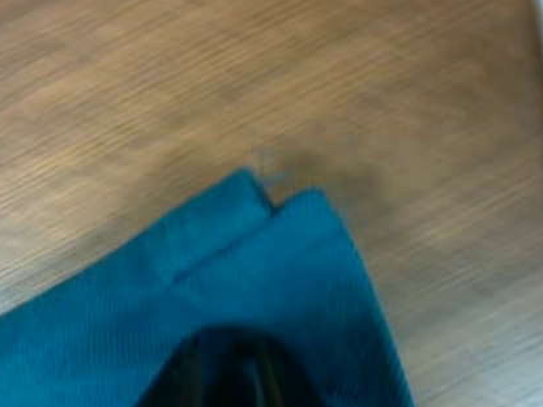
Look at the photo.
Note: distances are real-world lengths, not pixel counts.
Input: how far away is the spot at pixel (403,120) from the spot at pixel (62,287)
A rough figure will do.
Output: Around 4 inches
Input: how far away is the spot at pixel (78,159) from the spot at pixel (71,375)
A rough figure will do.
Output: Around 2 inches
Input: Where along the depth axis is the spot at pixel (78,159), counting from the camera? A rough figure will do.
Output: Around 4 inches
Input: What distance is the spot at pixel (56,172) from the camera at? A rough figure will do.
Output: Around 4 inches
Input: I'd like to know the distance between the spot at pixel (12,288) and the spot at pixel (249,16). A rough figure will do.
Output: Around 4 inches
